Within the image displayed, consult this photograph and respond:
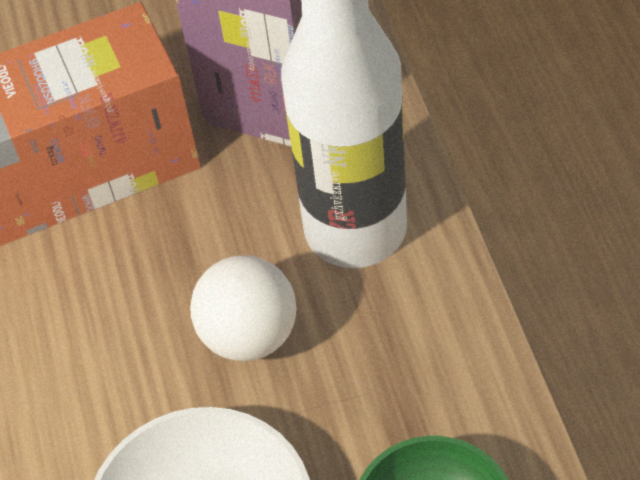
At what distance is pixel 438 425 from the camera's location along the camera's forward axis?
75.7 cm

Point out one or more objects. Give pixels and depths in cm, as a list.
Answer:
- ball (243,308): 74.4 cm

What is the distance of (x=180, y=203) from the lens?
84.8 centimetres

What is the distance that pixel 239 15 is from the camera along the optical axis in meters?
0.778

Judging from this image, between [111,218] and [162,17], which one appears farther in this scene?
[162,17]

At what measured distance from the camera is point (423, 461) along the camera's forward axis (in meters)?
0.734

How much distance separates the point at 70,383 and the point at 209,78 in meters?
0.194

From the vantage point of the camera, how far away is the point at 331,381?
77.6 centimetres

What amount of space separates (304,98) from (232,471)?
19.8 centimetres

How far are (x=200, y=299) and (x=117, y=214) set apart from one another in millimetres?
118

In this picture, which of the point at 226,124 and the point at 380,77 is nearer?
the point at 380,77

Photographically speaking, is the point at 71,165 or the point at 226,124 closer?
the point at 71,165

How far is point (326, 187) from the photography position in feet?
2.468

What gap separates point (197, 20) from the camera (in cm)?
79.5

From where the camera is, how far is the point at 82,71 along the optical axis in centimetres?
79.3

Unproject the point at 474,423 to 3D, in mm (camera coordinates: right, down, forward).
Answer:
(81, 97, 757)

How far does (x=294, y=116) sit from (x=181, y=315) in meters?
0.151

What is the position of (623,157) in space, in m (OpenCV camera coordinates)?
(0.409, -0.111, 1.936)
